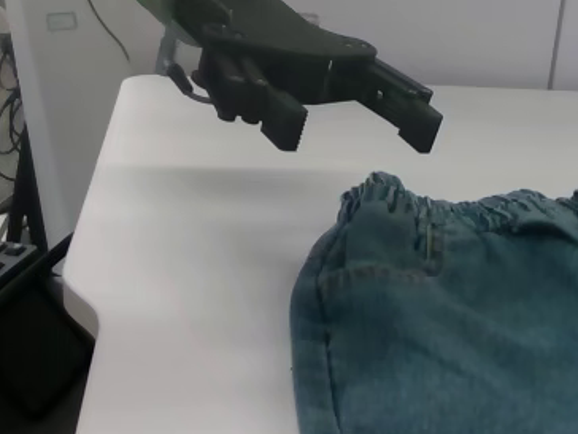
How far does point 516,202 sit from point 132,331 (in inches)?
9.61

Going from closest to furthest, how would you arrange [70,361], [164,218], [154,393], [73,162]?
[154,393] < [164,218] < [70,361] < [73,162]

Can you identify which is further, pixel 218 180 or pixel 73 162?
pixel 73 162

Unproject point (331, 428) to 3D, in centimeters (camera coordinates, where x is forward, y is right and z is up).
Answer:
(40.2, 1.8, -8.8)

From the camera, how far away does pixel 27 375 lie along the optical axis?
0.77m

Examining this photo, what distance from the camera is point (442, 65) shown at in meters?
0.93

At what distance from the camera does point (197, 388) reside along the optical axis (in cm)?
43.2

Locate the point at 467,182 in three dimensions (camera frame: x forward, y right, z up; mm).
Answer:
(687, 129, 25)

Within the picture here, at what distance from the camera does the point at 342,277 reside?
0.51m

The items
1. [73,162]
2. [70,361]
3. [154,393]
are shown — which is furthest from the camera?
[73,162]

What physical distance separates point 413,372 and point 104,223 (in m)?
0.24

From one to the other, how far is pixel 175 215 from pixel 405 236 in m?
0.15

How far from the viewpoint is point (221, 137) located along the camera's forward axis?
75.9 centimetres

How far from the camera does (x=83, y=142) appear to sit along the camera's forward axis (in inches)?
70.62

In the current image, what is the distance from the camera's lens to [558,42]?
916 millimetres

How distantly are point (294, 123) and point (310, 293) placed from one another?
0.11m

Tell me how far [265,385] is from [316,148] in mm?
334

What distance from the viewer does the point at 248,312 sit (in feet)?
1.64

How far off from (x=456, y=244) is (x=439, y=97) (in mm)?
367

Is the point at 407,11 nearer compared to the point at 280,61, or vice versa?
the point at 280,61

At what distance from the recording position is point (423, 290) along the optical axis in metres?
0.50

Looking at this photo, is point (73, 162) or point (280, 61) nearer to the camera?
point (280, 61)

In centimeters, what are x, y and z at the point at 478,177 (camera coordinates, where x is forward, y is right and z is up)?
(69.5, 13.9, 2.9)
